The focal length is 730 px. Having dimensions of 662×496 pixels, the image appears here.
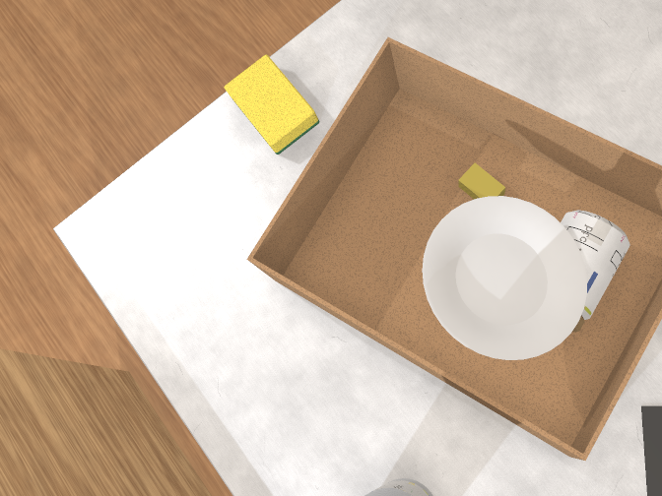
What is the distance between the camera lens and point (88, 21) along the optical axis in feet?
6.049

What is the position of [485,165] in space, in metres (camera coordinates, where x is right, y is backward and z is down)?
(0.190, -0.892, -0.102)

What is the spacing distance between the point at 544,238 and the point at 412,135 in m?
0.235

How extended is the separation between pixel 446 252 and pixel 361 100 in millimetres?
213

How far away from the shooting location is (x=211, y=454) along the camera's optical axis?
0.873 metres

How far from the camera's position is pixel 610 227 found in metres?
0.769

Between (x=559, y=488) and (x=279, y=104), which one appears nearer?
(x=559, y=488)

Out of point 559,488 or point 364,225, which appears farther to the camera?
point 364,225

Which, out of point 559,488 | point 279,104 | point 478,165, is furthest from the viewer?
point 279,104

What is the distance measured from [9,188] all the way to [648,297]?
1487 millimetres

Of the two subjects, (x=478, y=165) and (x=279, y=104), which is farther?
(x=279, y=104)

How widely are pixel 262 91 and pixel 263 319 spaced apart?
0.292m

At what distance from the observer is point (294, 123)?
92.0cm

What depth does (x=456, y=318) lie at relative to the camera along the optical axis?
737mm

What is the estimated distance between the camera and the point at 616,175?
80.6 cm

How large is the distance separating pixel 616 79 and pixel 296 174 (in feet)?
1.372

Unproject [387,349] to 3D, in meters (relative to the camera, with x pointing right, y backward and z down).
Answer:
(0.067, -0.863, 0.121)

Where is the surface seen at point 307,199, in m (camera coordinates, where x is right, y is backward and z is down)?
(-0.027, -0.852, -0.057)

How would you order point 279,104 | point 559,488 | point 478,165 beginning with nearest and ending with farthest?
point 559,488, point 478,165, point 279,104

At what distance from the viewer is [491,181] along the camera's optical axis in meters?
0.860

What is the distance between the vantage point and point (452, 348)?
846 mm

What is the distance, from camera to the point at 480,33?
0.940m

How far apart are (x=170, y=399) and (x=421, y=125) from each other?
461mm
